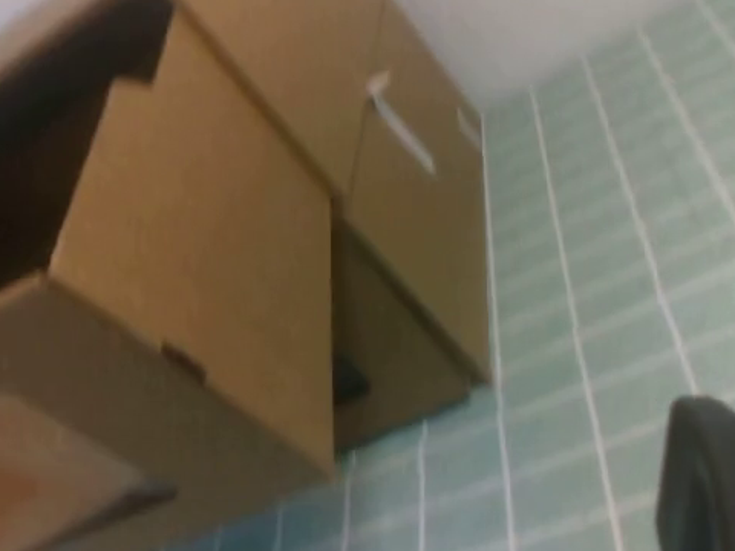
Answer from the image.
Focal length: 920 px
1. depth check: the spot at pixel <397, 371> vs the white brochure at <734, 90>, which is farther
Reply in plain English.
I can't tell, because I don't see any white brochure.
2. Point to a white strip.
<401, 126>
3. Any idea how far the spot at pixel <495, 296> is from the box at <190, 250>? Reply in plain English.
The distance from the spot at pixel <495, 296> to the box at <190, 250> is 252 mm.
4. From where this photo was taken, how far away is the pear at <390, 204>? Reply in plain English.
I can't find the pear in this picture.
